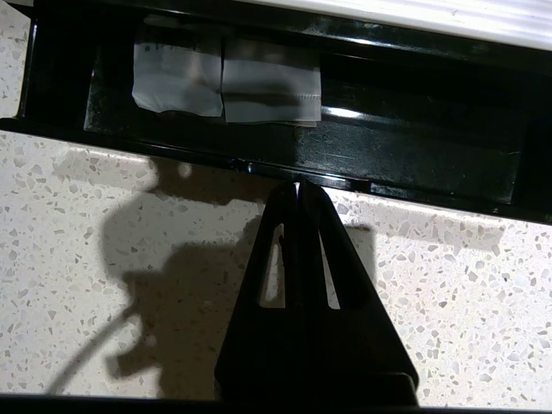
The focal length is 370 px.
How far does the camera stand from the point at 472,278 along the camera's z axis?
0.183 meters

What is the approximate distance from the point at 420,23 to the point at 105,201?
15.4cm

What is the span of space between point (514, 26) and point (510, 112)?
0.224 feet

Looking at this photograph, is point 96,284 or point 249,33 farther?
point 96,284

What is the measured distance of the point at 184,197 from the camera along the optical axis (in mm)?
182

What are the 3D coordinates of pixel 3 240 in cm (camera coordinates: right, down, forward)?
(-13.7, 1.7, 18.4)

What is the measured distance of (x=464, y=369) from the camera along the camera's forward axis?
18.5 cm

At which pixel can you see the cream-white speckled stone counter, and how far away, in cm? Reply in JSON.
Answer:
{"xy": [70, 241], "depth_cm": 18.4}

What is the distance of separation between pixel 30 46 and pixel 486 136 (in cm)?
18.8

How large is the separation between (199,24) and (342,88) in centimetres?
7.3

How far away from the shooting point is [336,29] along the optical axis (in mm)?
110

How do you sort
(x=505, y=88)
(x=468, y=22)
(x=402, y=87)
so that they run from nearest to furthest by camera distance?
1. (x=468, y=22)
2. (x=505, y=88)
3. (x=402, y=87)

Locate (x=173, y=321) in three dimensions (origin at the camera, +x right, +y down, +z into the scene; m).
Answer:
(-0.052, 0.057, 0.185)

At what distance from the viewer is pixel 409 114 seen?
16.8 centimetres

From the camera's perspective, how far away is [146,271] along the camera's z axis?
0.604ft

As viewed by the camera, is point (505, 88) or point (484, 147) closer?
point (505, 88)

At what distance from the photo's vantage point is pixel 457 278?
18.3 cm

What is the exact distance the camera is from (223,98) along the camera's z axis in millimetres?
156
